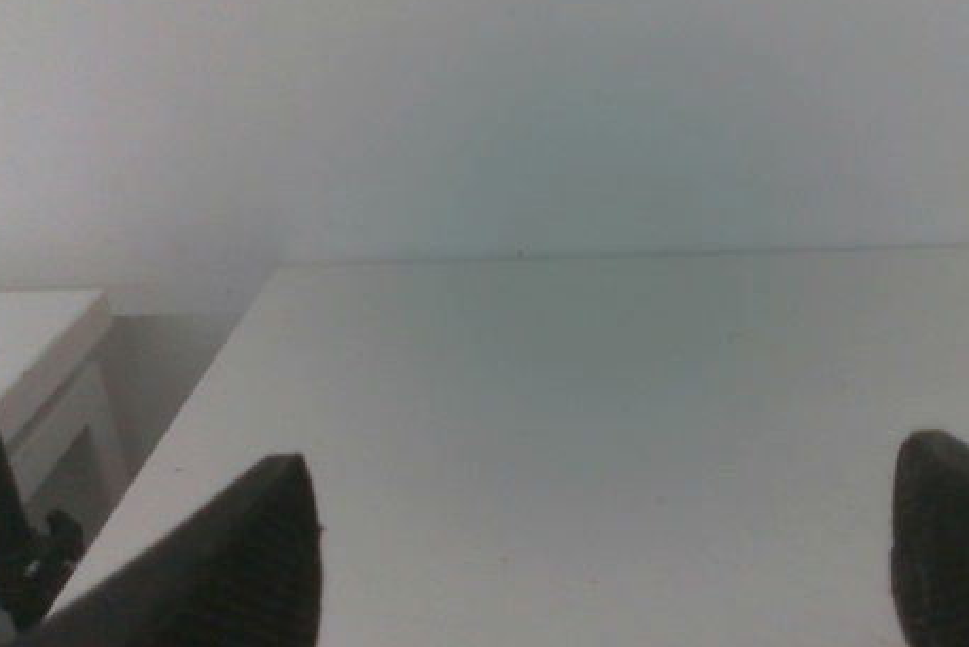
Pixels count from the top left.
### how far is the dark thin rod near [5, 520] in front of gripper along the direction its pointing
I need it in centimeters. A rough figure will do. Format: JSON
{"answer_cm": 29}

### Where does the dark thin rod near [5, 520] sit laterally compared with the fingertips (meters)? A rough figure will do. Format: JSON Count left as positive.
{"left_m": 0.28}

